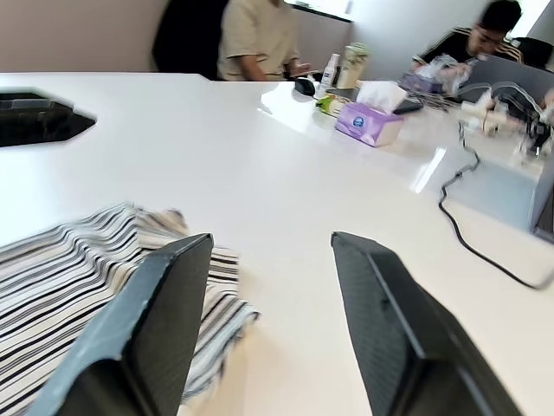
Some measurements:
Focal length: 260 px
When point [35, 259] and point [181, 365] are compared by camera distance, the farther is point [35, 259].
Point [252, 56] lies at roughly 132.2cm from the camera.
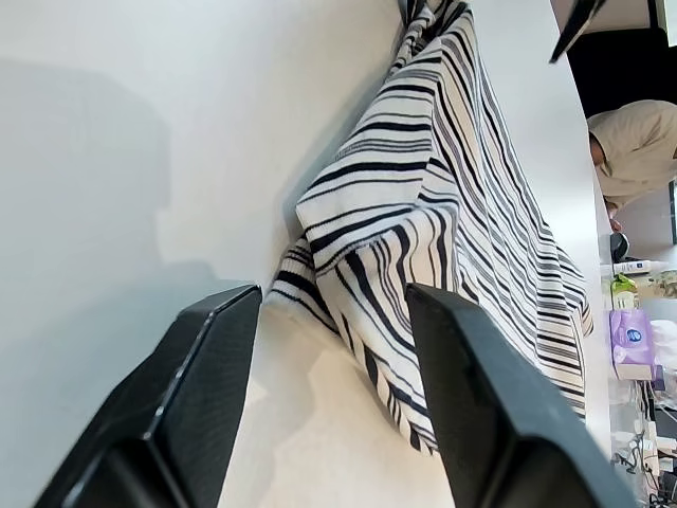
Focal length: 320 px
Point [296, 302] lies at roughly 11.3cm from the camera.
